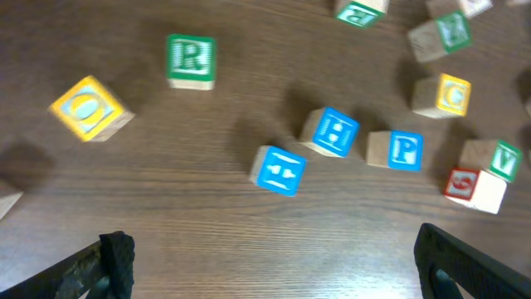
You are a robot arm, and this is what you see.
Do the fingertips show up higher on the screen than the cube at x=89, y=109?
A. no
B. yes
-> A
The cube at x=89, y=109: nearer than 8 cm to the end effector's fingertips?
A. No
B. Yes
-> A
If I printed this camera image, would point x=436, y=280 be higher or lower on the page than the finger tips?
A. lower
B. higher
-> A
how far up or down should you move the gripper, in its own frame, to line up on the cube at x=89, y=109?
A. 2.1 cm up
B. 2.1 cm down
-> A
